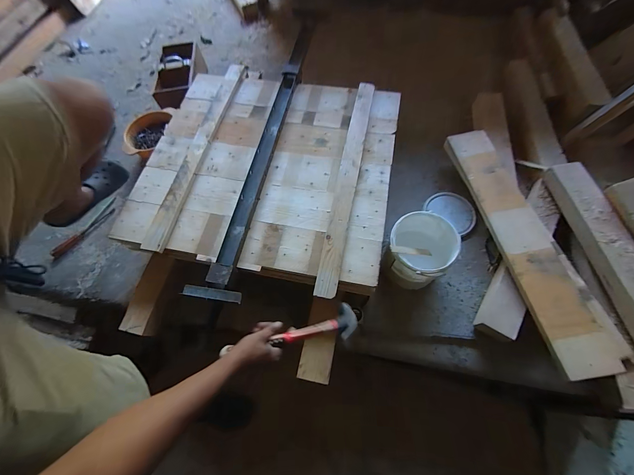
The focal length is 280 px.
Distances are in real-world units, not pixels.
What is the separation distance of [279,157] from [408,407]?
104.1 centimetres

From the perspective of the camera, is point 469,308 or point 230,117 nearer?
point 469,308

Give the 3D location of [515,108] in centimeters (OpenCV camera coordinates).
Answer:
(81.3, -52.8, 113.0)

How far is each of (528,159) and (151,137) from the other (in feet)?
4.996

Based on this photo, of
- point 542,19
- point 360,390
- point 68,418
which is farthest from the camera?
point 542,19

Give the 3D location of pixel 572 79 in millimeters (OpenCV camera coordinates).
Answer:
(1082, -669, 1171)

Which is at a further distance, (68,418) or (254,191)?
(254,191)

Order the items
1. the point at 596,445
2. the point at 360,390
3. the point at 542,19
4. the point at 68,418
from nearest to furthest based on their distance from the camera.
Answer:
the point at 68,418, the point at 596,445, the point at 360,390, the point at 542,19

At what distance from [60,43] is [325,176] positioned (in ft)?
6.479

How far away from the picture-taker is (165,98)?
3.826 feet

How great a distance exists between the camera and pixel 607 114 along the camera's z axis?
1017 millimetres

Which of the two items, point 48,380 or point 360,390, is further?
point 360,390

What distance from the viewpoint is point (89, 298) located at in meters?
0.966

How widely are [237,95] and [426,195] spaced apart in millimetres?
814

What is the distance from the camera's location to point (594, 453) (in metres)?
0.745

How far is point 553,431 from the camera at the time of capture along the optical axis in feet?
2.795

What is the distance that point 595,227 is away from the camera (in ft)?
2.682

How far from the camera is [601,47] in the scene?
1.201m

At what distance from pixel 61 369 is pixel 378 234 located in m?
0.720

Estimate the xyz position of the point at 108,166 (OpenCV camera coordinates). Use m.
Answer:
(-0.649, -0.221, 0.861)

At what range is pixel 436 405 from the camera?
1039 millimetres

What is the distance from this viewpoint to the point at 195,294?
2.256 ft

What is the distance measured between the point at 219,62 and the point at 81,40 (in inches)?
39.87
